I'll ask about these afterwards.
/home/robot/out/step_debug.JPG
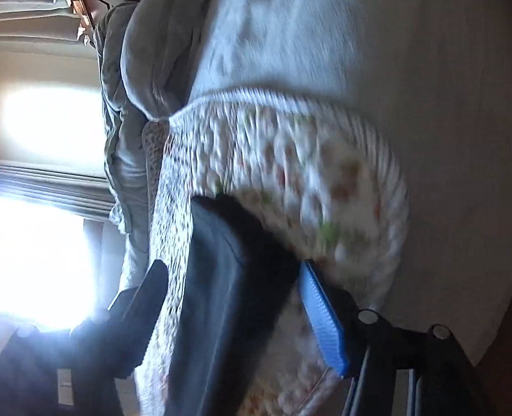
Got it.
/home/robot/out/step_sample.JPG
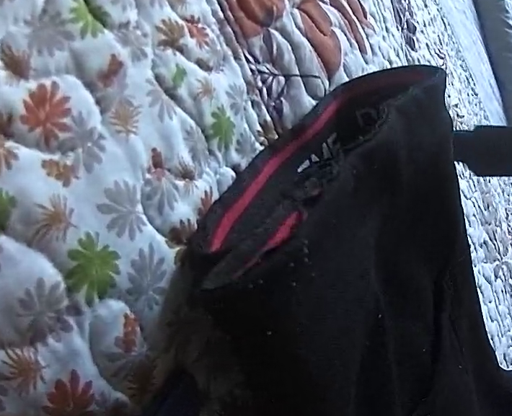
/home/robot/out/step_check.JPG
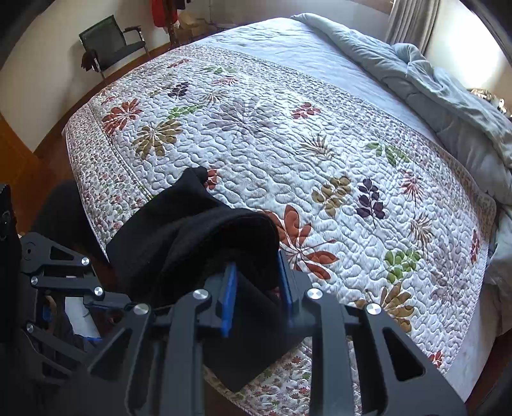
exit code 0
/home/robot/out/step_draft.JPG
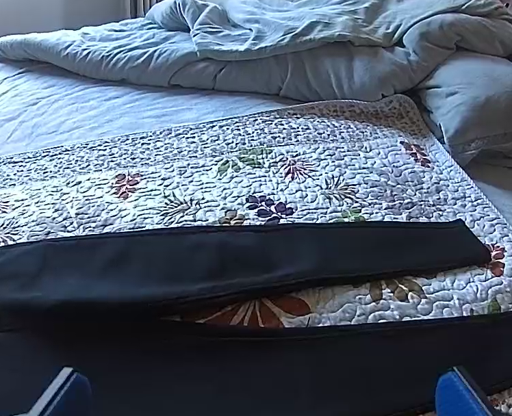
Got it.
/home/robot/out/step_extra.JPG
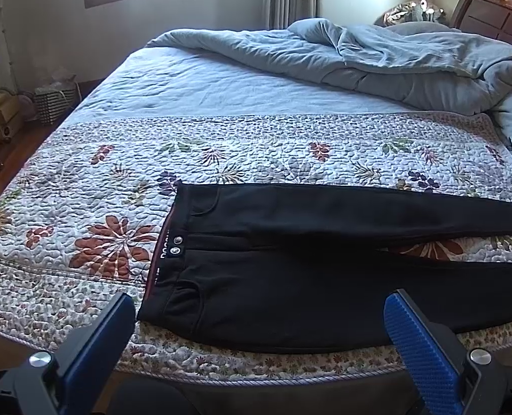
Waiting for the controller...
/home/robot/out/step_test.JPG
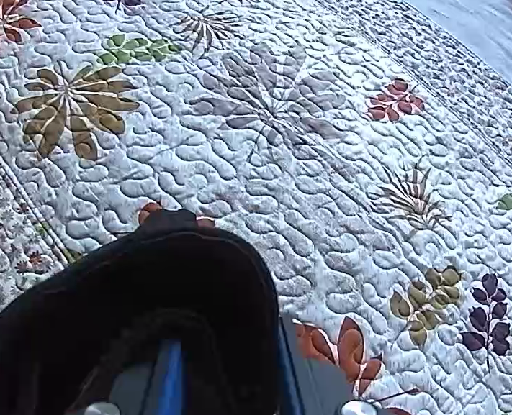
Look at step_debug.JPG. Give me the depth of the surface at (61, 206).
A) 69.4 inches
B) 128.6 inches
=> A)
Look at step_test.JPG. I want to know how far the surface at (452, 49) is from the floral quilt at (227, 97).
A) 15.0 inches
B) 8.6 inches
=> A)
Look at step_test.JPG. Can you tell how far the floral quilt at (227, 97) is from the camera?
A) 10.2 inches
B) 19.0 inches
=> B)
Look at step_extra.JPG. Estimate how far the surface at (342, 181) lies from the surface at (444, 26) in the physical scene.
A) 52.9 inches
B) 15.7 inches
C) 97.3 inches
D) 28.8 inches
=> A)
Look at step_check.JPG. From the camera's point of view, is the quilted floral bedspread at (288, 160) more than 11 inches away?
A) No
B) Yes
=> B)
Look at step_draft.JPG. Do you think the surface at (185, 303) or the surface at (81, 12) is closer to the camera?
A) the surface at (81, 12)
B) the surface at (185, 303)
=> B)
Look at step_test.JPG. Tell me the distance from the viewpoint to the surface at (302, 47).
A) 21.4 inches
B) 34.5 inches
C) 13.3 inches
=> A)
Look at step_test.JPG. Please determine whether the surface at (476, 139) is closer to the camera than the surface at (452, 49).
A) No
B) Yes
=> B)
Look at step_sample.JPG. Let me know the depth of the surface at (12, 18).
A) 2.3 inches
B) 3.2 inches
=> B)
